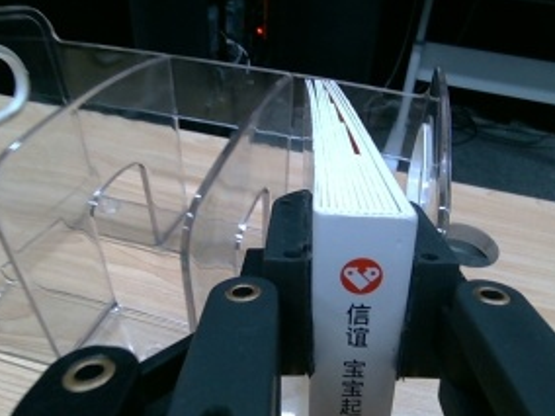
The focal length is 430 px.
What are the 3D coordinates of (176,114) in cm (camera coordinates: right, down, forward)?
(-6.5, -6.1, 28.2)

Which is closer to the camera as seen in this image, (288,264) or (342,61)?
(288,264)

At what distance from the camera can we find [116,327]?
25.3 cm

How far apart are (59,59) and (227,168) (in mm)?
179

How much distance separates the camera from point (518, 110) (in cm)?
174.3

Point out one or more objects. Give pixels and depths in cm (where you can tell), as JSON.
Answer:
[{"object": "book", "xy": [360, 165]}, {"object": "disc", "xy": [471, 243], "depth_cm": 32.5}]

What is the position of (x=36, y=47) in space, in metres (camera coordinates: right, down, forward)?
(-0.143, -0.096, 0.264)

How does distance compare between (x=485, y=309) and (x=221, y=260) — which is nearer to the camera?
(x=485, y=309)

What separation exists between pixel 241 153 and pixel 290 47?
54.41 inches

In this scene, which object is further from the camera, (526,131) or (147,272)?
(526,131)

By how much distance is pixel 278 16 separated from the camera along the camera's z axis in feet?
4.679

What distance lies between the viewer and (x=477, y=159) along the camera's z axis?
159.2cm

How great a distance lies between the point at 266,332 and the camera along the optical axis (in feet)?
0.208

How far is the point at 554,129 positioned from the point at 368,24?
1.020 metres

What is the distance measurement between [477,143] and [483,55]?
0.371m

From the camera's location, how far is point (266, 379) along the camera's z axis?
0.054 metres

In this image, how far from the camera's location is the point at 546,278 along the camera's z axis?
287 millimetres

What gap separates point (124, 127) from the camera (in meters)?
0.237
